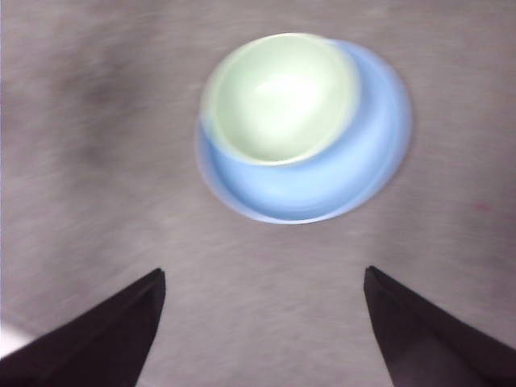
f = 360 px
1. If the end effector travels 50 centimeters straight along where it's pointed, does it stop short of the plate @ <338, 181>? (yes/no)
no
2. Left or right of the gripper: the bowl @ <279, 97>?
right
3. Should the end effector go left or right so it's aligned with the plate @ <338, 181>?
right
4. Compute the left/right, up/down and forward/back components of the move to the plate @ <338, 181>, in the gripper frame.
right 7.3 centimeters, down 4.8 centimeters and forward 23.4 centimeters
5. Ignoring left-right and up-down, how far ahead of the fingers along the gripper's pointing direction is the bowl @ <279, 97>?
31.0 centimeters
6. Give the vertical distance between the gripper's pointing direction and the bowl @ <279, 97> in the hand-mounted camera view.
up 2.5 centimeters
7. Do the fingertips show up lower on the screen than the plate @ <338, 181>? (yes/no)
yes
